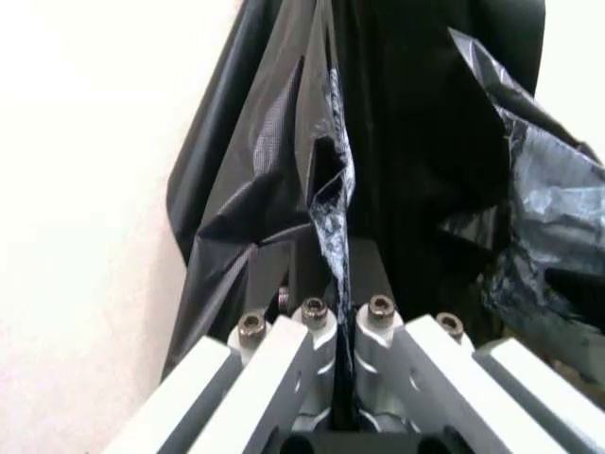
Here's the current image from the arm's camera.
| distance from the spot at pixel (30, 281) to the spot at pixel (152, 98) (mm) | 133 |
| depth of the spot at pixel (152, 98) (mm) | 214 |
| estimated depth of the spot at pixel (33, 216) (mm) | 209 |
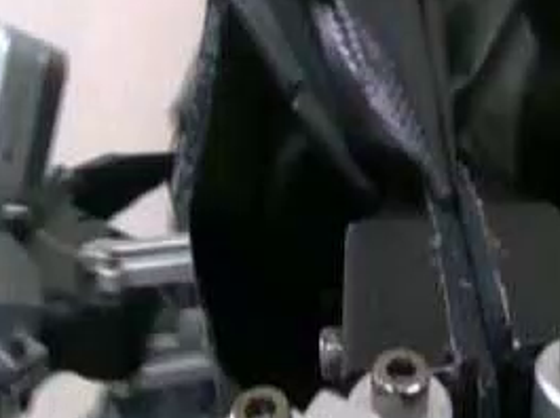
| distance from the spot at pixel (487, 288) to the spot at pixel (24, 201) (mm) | 229 |
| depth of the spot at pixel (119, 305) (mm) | 281 |
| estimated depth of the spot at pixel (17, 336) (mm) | 266 |
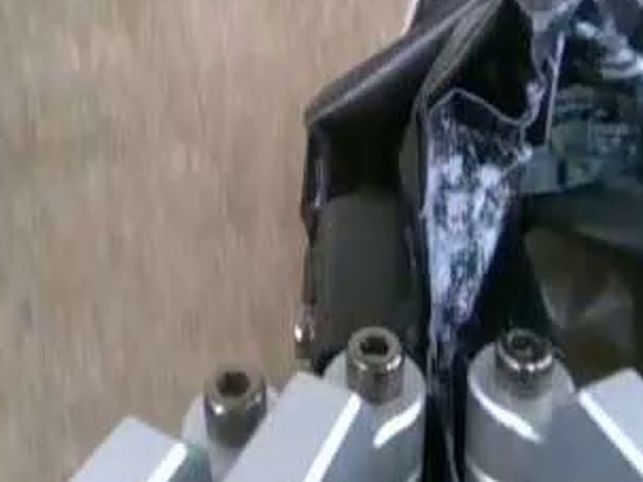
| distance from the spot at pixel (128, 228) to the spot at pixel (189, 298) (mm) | 46 |
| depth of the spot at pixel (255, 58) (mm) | 439 |
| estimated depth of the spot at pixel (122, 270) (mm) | 369 |
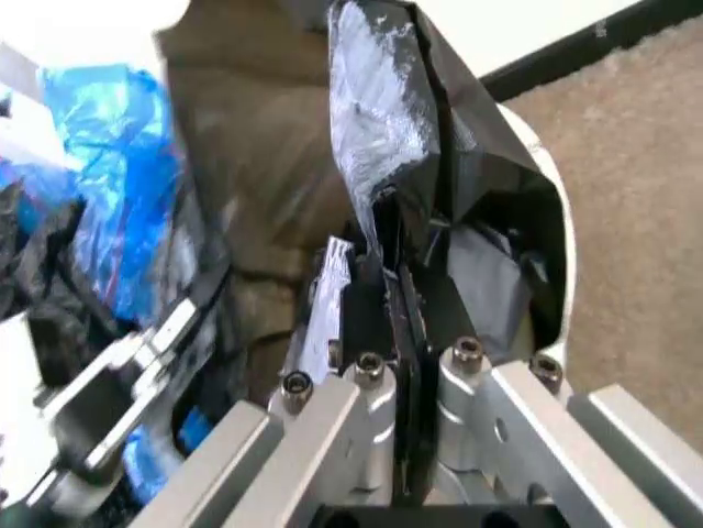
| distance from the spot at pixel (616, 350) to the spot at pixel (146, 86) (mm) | 756 |
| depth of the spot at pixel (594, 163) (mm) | 476 |
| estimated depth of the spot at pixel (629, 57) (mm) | 477 |
